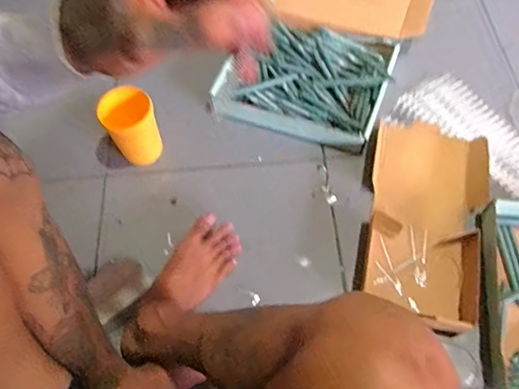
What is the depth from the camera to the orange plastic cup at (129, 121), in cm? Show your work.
Edges: (109, 90), (158, 159)
Real size across the view ≈ 14.9 cm
Size in pixels = √((158 - 109)² + (159 - 90)²) = 85 px
Focal length ≈ 440 px
Depth = focal length × real size / size in pixels = 440 × 14.9 / 85 = 77.1 cm
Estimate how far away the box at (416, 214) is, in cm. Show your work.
Edges: (434, 125), (414, 313)
Real size across the view ≈ 31.9 cm
Size in pixels = √((434 - 414)² + (313 - 125)²) = 189 px
Depth = focal length × real size / size in pixels = 440 × 31.9 / 189 = 74.3 cm
